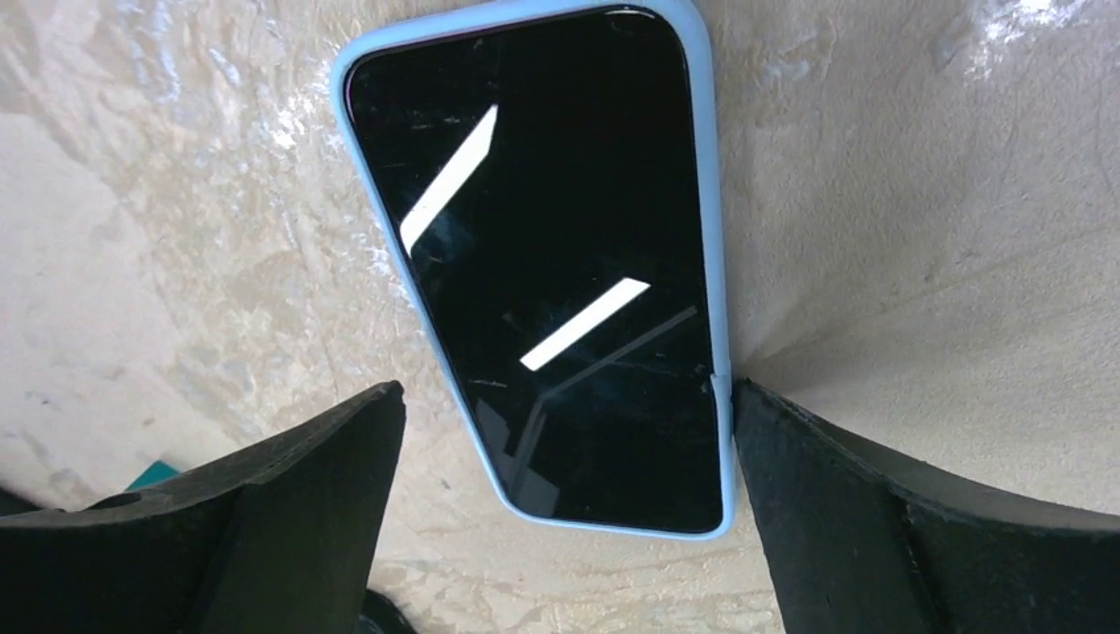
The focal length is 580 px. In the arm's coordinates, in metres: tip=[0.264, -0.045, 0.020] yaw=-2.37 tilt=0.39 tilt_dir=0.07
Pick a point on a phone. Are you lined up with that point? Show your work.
Phone: at (526, 108)
Where the gripper would land: (572, 406)
Gap right in the image ~ -0.007 m
Gap up in the image ~ 0.078 m
Image right, in the arm's axes = (cos(yaw), sin(yaw)) = (cos(-2.37), sin(-2.37)) = (-0.717, -0.697)
Image up, in the arm's axes = (-sin(yaw), cos(yaw)) = (0.697, -0.717)
Move = gap right * image right + gap up * image up = -0.007 * (-0.717, -0.697) + 0.078 * (0.697, -0.717) = (0.059, -0.051) m
Goal = tip + move = (0.264, -0.045) + (0.059, -0.051) = (0.323, -0.096) m
Distance to move = sqrt(0.059**2 + (-0.051)**2) = 0.078 m
Lined up (within 0.02 m)? 0.078 >= 0.02, so no
